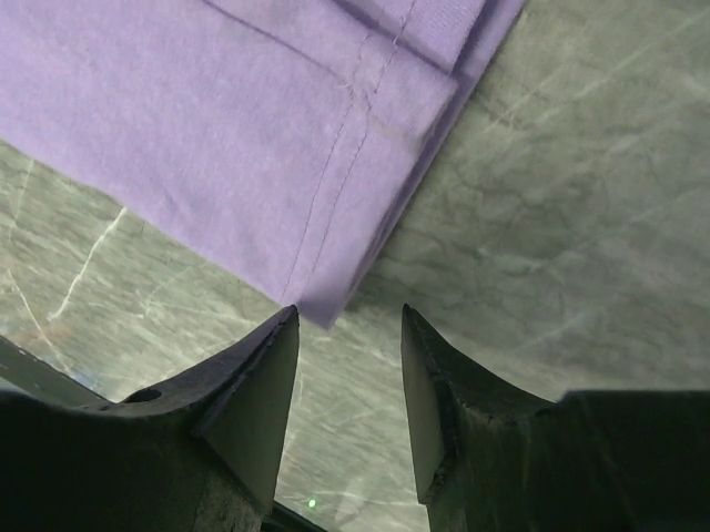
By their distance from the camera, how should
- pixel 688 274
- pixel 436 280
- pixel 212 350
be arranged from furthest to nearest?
1. pixel 212 350
2. pixel 436 280
3. pixel 688 274

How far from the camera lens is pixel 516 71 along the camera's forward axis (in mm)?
90

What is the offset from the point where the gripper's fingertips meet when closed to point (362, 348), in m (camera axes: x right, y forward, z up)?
(0.005, 0.028, -0.016)

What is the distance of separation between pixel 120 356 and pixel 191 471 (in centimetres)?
27.5

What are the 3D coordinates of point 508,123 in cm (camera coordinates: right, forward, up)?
(3.3, 9.8, 3.1)

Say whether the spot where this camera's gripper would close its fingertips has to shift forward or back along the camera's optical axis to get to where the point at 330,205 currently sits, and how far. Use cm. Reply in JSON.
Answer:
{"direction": "back", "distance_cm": 2.2}

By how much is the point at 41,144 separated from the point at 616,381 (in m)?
0.218

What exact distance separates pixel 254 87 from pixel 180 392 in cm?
7.9

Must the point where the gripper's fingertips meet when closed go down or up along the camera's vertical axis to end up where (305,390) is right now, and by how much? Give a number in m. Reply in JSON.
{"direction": "down", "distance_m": 0.046}

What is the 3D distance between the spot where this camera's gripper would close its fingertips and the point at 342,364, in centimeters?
4.9

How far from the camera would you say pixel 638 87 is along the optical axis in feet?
0.274

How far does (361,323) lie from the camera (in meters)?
0.167

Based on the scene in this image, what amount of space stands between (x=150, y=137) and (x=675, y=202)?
0.148 metres

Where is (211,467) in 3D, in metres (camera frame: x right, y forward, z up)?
(-0.024, 0.069, -0.032)

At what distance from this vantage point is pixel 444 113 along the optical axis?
10.0 centimetres

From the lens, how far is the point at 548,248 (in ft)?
0.375

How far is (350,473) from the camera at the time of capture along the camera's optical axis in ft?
0.892

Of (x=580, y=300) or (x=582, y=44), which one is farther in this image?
(x=580, y=300)

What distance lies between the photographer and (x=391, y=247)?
0.136 metres

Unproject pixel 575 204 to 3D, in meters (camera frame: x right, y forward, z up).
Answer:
(0.051, 0.104, 0.014)

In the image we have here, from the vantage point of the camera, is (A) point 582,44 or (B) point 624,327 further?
(B) point 624,327

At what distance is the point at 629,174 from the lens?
0.310ft

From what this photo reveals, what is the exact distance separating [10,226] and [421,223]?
0.230m

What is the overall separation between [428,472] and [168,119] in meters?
0.122

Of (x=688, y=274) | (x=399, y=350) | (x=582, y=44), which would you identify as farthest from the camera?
(x=399, y=350)

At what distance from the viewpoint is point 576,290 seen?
4.70 inches

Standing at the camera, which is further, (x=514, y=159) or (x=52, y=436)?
(x=514, y=159)
